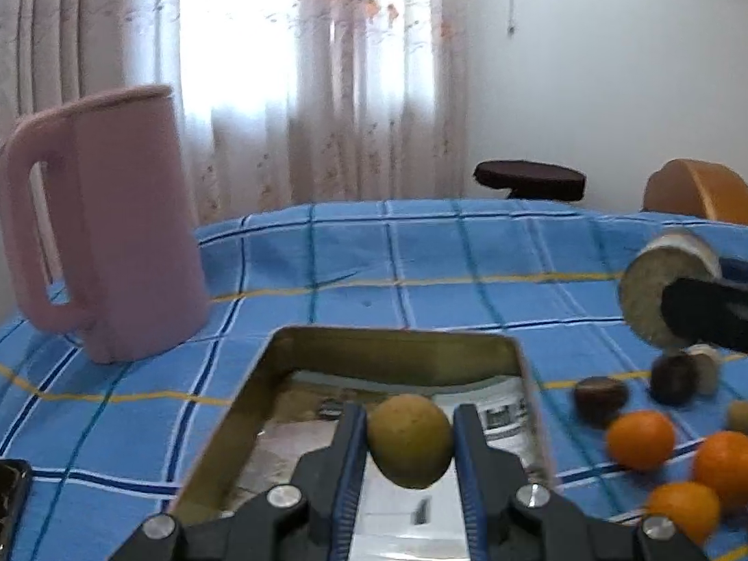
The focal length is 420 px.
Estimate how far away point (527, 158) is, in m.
2.418
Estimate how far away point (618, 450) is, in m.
0.198
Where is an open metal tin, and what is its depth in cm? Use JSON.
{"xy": [257, 392], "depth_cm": 22.0}
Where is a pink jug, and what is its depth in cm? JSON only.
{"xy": [114, 227], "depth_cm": 25.1}
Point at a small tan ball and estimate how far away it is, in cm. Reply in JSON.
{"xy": [744, 416], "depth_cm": 20.5}
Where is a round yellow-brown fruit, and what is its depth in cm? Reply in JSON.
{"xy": [409, 440], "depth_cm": 10.7}
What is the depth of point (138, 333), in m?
0.287
